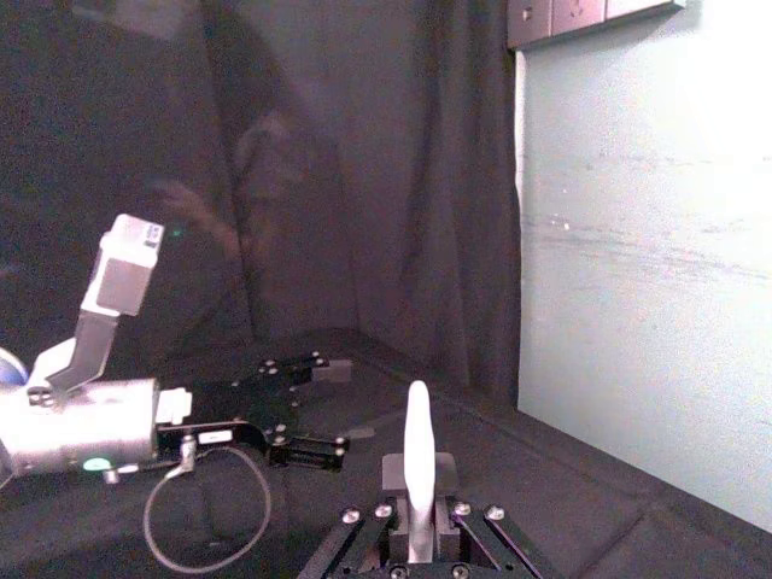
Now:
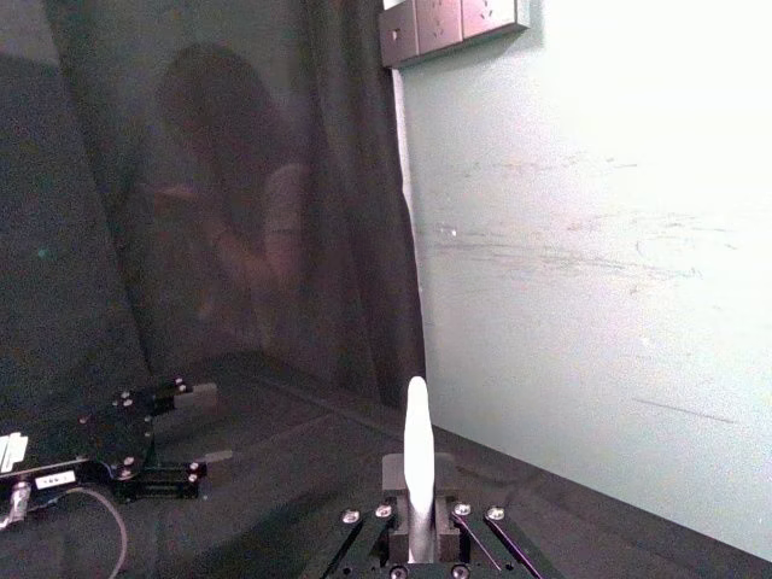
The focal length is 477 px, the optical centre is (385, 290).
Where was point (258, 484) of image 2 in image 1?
[375, 461]
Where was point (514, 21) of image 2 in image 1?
[669, 0]
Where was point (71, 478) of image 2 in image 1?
[228, 437]
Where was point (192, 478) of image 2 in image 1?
[339, 452]
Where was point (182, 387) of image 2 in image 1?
[319, 361]
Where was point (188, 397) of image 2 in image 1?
[325, 371]
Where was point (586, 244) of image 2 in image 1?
[724, 249]
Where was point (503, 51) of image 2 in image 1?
[649, 32]
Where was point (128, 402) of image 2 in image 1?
[273, 370]
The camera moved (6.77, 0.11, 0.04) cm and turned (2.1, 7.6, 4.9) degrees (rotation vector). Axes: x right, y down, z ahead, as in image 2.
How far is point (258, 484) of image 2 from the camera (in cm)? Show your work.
In image 1: (375, 461)
Lens distortion: small
With the camera's turn undone = (375, 461) rotated by (-2.1, -7.6, -4.9) degrees = (326, 486)
Parallax in x = 326 - 258 = 68 px
Pixels from centre = 326 - 385 = -59 px
Depth = (focal length · move right - pixels from centre · move ahead) / parallax = (477 · 6.77 - (-59) · 0.04) / 68 = (3229.29 - (-2.36)) / 68 = 3231.65 / 68 = 47.5 cm
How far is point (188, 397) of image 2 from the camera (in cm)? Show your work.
In image 1: (325, 371)
Lens distortion: small
With the camera's turn undone = (325, 371) rotated by (-2.1, -7.6, -4.9) degrees = (267, 399)
Parallax in x = 267 - 188 = 79 px
Pixels from centre = 267 - 385 = -118 px
Depth = (focal length · move right - pixels from centre · move ahead) / parallax = (477 · 6.77 - (-118) · 0.04) / 79 = (3229.29 - (-4.72)) / 79 = 3234.01 / 79 = 40.9 cm
